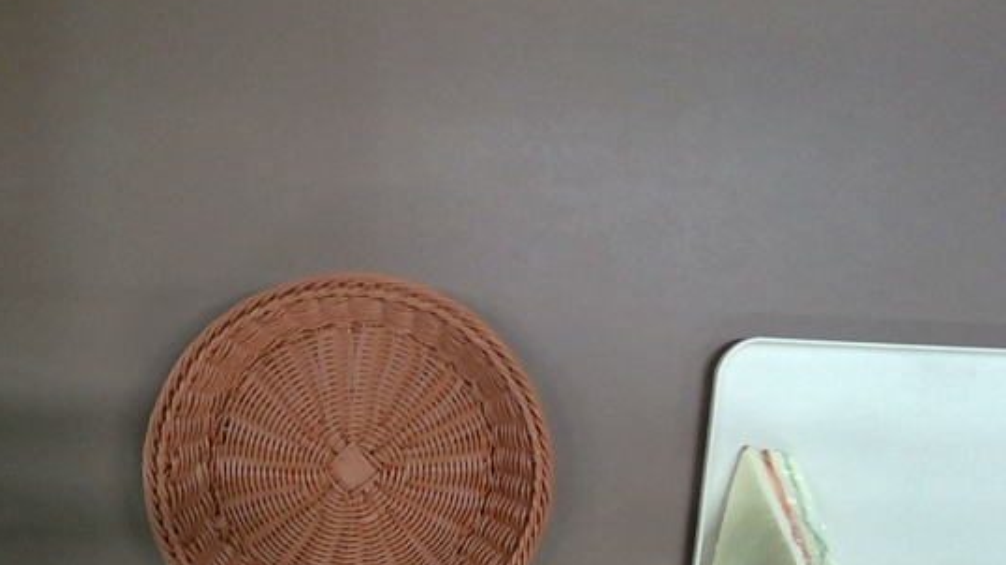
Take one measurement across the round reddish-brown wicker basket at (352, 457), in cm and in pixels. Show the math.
Actual size ≈ 29.1 cm
Edge pixels: (144, 471), (550, 471)
Apparent size = 550 − 144 = 406 px
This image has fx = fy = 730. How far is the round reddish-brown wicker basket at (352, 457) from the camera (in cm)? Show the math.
Distance = focal length × actual size ÷ apparent size = 730 × 29.1 ÷ 406 = 52.3 cm
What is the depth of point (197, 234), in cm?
54.6
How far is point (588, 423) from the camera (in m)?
0.59
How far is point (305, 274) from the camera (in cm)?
55.5
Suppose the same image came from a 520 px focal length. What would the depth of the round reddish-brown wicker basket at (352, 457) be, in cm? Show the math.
Distance = focal length × actual size ÷ apparent size = 520 × 29.1 ÷ 406 = 37.3 cm
